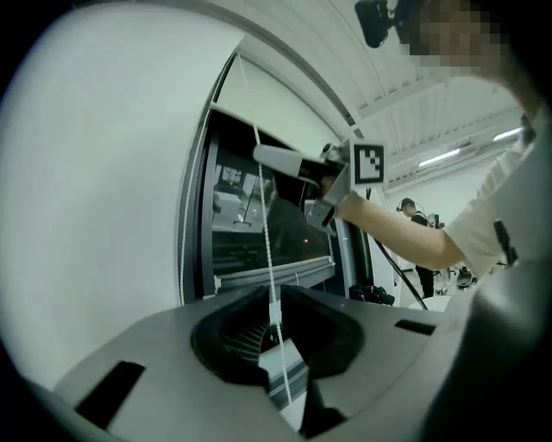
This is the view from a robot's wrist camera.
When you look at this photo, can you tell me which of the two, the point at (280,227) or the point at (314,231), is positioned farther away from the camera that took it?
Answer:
point at (314,231)
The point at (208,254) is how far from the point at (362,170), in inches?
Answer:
14.6
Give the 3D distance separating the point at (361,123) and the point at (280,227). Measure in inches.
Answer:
65.2
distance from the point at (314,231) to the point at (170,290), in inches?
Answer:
24.1
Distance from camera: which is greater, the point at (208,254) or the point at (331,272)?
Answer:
point at (331,272)
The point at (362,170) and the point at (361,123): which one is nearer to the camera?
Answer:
point at (362,170)
